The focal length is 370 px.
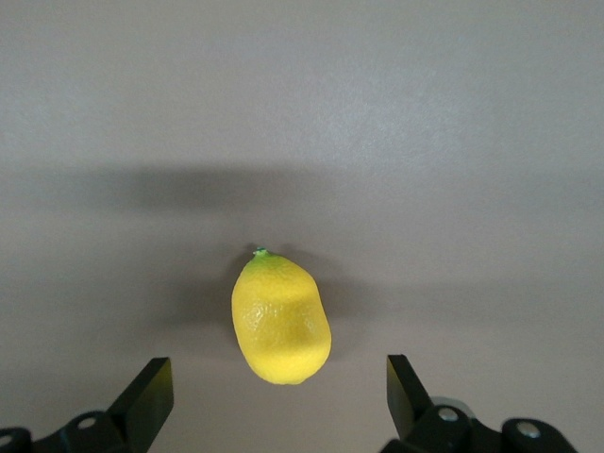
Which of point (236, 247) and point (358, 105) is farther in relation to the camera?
point (236, 247)

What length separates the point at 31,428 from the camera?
29.6cm

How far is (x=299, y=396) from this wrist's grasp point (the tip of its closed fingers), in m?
0.15

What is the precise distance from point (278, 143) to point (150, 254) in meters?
0.12

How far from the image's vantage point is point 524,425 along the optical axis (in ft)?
0.32

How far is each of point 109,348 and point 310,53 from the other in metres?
0.26

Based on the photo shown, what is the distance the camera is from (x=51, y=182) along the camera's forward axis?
0.834 ft

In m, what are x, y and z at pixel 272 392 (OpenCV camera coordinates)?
(-0.025, 0.131, 0.290)

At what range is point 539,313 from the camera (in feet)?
0.91

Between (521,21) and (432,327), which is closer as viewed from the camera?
(521,21)

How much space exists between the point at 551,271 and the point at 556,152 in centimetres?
8.7

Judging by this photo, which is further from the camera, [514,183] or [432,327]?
[432,327]

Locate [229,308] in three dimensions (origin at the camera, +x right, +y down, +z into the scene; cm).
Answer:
(-5.6, 6.0, 27.5)

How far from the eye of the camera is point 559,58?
0.783ft

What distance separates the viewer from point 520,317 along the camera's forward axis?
277mm

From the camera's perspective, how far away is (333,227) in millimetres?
262

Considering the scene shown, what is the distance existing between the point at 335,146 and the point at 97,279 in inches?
7.86

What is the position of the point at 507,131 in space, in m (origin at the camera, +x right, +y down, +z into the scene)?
(0.139, -0.066, 0.248)

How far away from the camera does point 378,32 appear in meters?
0.23

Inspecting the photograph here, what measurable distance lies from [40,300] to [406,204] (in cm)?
28.1

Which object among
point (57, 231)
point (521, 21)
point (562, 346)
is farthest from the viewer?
point (562, 346)

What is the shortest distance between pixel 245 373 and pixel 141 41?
9.78 inches

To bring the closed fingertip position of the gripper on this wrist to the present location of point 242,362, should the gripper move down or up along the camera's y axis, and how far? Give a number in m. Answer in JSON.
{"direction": "down", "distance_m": 0.046}

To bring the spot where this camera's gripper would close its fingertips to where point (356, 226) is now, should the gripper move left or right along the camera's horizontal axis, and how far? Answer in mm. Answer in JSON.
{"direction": "right", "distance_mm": 48}

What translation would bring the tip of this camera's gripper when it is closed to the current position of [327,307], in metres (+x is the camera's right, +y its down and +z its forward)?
(0.028, 0.000, 0.111)

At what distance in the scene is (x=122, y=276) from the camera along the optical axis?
269mm

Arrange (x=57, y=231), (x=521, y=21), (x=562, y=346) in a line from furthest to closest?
(x=562, y=346) > (x=57, y=231) > (x=521, y=21)
